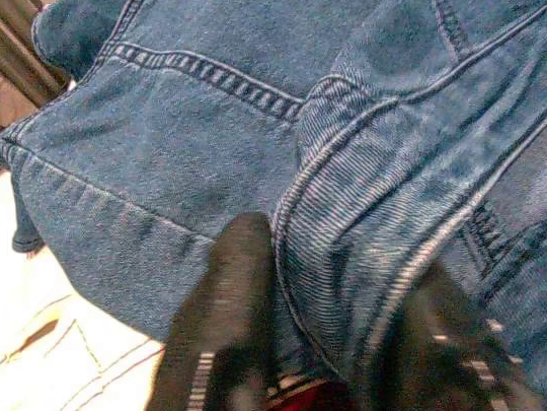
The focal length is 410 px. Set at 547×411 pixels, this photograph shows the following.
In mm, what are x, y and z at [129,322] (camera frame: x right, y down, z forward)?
(-43, 35, 124)

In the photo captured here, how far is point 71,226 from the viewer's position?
5.58 inches

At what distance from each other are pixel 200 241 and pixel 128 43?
0.141 m

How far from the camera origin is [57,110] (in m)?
0.191

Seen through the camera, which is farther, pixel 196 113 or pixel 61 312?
pixel 61 312

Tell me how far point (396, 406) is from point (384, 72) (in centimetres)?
9.9

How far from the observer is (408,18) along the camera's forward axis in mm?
147

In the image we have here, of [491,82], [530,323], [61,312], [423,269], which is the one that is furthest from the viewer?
[61,312]

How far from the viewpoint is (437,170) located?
0.318 ft

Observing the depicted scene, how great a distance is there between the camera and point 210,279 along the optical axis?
0.230 feet

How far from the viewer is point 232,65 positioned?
0.157 meters

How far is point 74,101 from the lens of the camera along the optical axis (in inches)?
7.57

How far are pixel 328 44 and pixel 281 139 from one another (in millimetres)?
44

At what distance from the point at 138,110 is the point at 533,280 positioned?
0.151 m

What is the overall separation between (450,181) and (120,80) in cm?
15.8

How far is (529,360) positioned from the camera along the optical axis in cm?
9.9

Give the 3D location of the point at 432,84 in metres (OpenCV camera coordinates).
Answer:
(0.052, -0.039, 0.133)

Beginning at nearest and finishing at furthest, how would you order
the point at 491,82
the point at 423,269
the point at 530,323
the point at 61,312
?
the point at 423,269, the point at 530,323, the point at 491,82, the point at 61,312

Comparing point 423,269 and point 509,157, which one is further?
point 509,157

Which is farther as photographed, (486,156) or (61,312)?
(61,312)

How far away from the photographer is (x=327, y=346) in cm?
7.8

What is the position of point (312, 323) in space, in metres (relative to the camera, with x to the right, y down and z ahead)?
(0.007, 0.022, 0.078)

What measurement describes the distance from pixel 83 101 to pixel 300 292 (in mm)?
159
